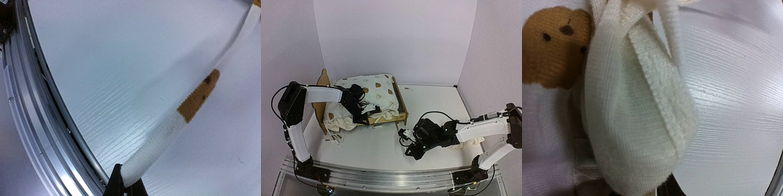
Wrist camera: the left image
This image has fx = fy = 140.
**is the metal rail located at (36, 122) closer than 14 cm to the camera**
No.

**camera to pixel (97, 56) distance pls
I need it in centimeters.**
17.6 cm.

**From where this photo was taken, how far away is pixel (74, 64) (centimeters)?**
18.5 cm.

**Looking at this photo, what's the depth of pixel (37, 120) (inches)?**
7.3 in.

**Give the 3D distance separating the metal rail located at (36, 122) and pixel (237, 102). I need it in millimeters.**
275 mm.

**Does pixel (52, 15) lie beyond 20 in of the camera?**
No.

